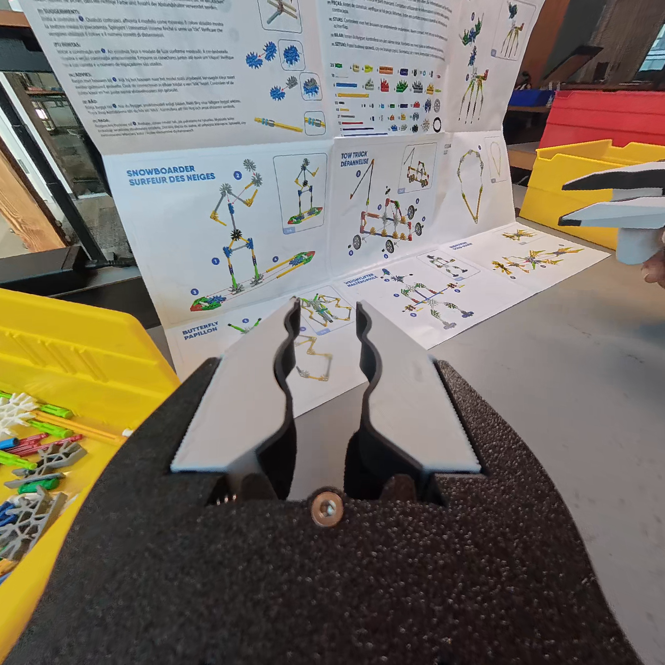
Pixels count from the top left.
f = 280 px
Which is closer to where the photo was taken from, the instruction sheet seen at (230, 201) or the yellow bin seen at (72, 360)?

The yellow bin

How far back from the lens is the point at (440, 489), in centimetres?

About 6.0 centimetres

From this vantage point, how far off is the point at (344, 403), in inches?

About 8.5 inches

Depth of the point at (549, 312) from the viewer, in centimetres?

About 30.0 centimetres

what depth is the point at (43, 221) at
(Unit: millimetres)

About 1747 millimetres

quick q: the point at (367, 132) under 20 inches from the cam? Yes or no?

Yes

